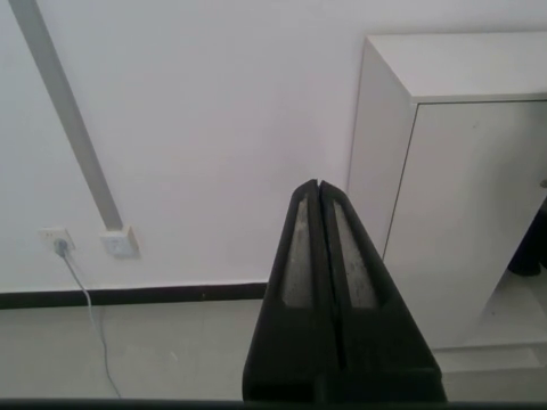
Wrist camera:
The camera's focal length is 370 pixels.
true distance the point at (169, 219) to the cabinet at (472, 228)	66.2 centimetres.
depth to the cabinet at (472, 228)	59.1 centimetres.
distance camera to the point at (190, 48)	66.4 centimetres.
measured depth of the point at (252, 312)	106.8 centimetres.
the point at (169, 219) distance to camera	91.7 centimetres.
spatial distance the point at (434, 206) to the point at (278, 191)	39.7 centimetres.
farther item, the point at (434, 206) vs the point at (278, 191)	The point at (278, 191).
